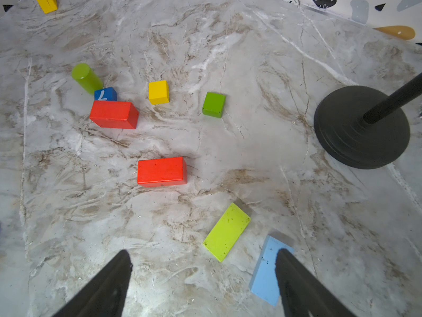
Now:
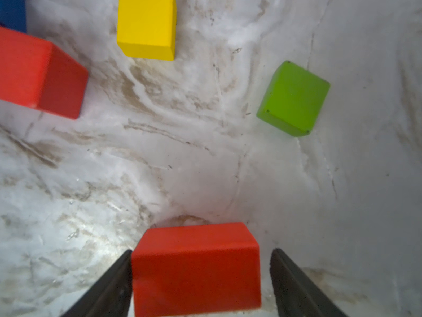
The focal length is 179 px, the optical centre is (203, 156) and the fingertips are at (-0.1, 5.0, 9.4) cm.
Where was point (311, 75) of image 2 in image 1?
[221, 94]
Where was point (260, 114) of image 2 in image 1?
[203, 112]
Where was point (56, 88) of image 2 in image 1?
[131, 116]
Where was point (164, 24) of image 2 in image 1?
[164, 90]
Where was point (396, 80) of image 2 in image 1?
[258, 89]
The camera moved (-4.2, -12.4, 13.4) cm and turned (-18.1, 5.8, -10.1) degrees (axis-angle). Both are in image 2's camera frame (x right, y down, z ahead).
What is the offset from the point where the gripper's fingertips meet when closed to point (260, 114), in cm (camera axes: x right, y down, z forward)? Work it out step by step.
In image 1: (203, 112)
Lens distortion: small
Without the rotation = (203, 112) rotated by (18.1, -5.8, 10.1) degrees = (198, 44)
Shift in y = 44 - 114 = -70 px
Pixels from centre = 44 - 156 = -112 px
Depth = (focal length * move down - pixels from centre * move ahead) / shift = (179 * (-12.4) - (-112) * 13.4) / (-70) = (-2219.6 - (-1500.8)) / (-70) = -718.8 / (-70) = 10.3 cm
Right of the camera = (x - centre x) * depth / focal length = (260 - 203) * 10.3 / 179 = 3.3 cm
Down from the camera = (y - centre y) * depth / focal length = (114 - 156) * 10.3 / 179 = -2.4 cm
Offset = (right, down, depth) - fingertips = (3.3, -2.4, 10.3) - (-0.1, 5.0, 9.4) = (3.4, -7.4, 0.9) cm
Would closing now pinch that exact spot? no
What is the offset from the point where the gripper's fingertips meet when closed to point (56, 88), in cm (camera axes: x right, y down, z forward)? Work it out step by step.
In image 1: (131, 116)
Lens distortion: small, but non-square pixels can throw off triangulation
Depth ≈ 8.8 cm
Right of the camera ≈ -7.3 cm
Down from the camera ≈ -3.2 cm
Offset = (right, down, depth) - fingertips = (-7.3, -3.2, 8.8) - (-0.1, 5.0, 9.4) = (-7.2, -8.2, -0.6) cm
Would closing now pinch that exact spot? no
